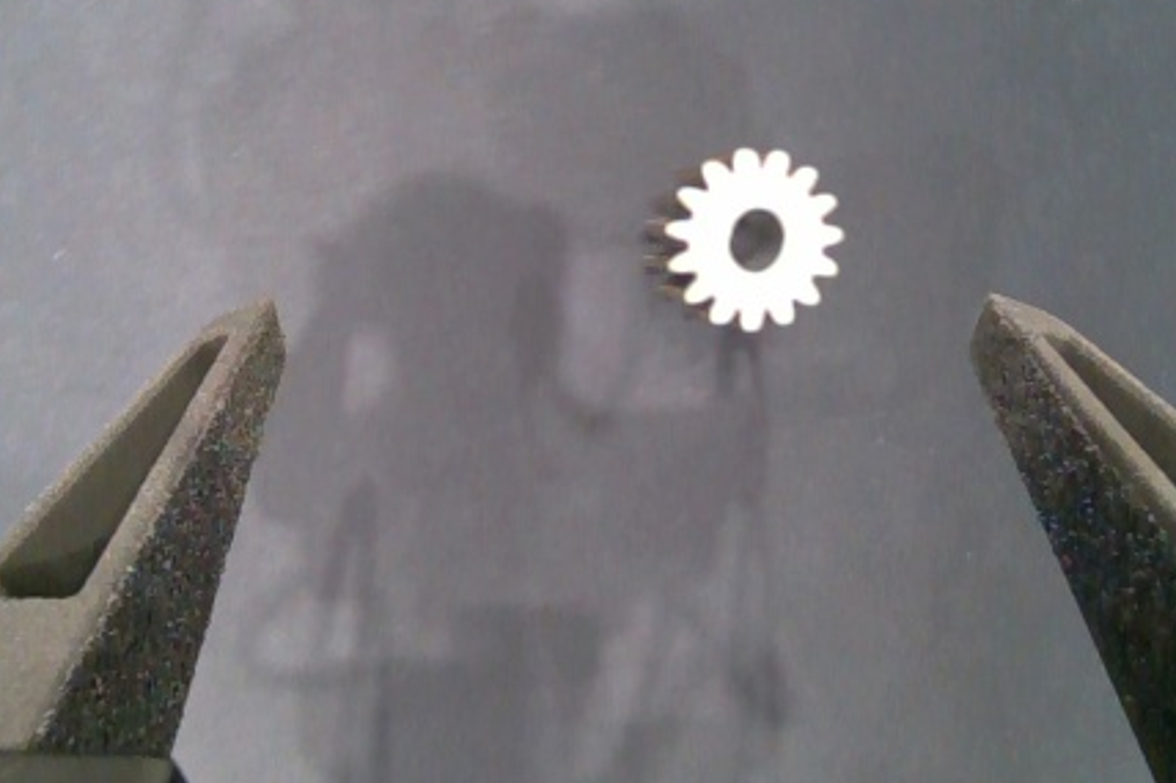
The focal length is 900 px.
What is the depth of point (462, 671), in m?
0.235
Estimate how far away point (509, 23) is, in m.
0.213
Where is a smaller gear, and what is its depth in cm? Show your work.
Location: (756, 196)
Endpoints: (708, 306), (800, 169)
Span in pixels = sqrt((800 - 708)**2 + (306 - 169)**2) = 165 px
Real span ~ 4.1 cm
Depth = focal length * real span / span in pixels = 900 * 4.1 / 165 = 22.4 cm
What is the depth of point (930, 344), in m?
0.243
